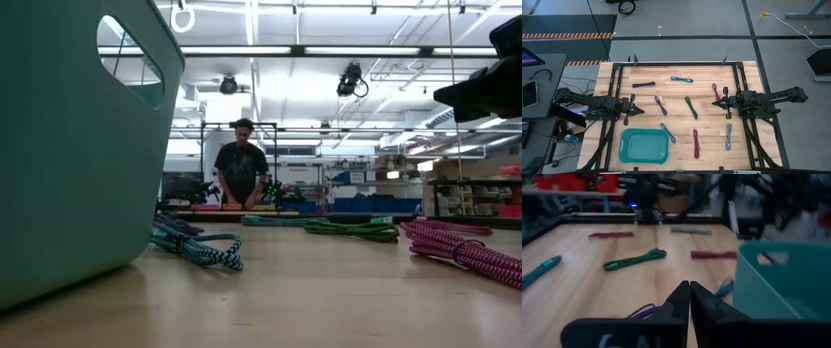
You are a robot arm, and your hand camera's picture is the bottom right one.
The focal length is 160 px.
The z-distance from the camera to the bin wall seen at x=758, y=290 is 18.0 centimeters.
From where the picture was taken, the surface at x=552, y=260 is about 38.3 centimeters away.
The depth at the surface at x=779, y=203 is 75.5 centimeters.
The camera sees the surface at x=559, y=244 at a depth of 49.5 centimeters.
The surface at x=791, y=198 sits 73.7 centimeters from the camera.
Comparing the surface at x=559, y=190 with the surface at x=688, y=279, the object at greater depth is the surface at x=559, y=190.
